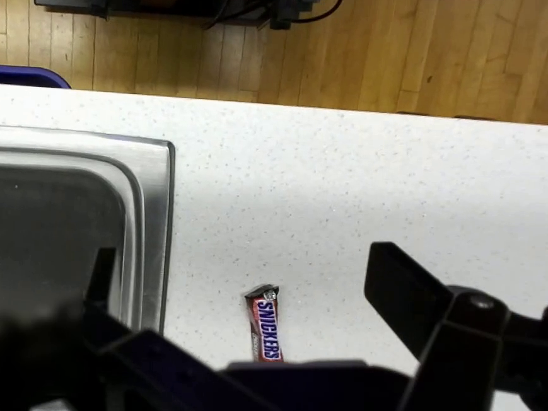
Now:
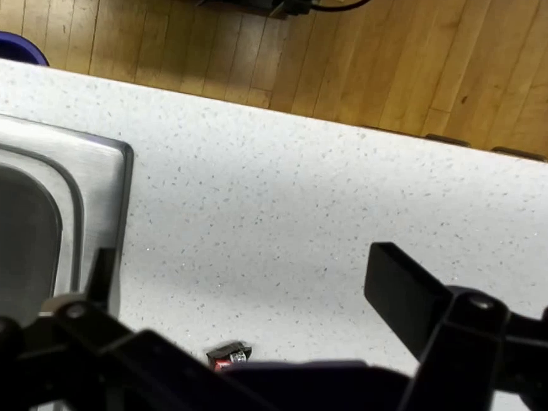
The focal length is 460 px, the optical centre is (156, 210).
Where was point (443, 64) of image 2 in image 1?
[406, 50]
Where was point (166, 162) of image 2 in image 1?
[199, 152]
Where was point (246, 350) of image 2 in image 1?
[275, 289]
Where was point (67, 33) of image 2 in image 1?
[69, 60]
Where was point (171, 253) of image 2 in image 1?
[210, 221]
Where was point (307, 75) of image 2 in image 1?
[287, 73]
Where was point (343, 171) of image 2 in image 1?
[331, 144]
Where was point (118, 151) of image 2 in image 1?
[164, 147]
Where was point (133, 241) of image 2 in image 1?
[180, 215]
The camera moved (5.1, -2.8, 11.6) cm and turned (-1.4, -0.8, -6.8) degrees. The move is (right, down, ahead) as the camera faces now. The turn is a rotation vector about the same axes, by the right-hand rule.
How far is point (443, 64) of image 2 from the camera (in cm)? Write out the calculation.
Match in image 1: (406, 50)
Lens distortion: small
Corrected for the turn = (406, 50) rotated by (1.4, 0.8, 6.8) degrees = (435, 68)
Disparity in x = 435 - 443 = -8 px, too small to triangulate
Depth ≈ 116.6 cm
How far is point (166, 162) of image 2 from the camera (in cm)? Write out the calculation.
Match in image 1: (199, 152)
Lens distortion: small
Corrected for the turn = (199, 152) rotated by (1.4, 0.8, 6.8) degrees = (213, 146)
Disparity in x = 213 - 166 = 47 px
Pixels from centre = 213 - 156 = 57 px
Depth = (focal length × move right - pixels from centre × move ahead) / disparity = (460 × 5.1 - 57 × 11.6) / 47 = (2346 - 661.2) / 47 = 1684.8 / 47 = 35.8 cm
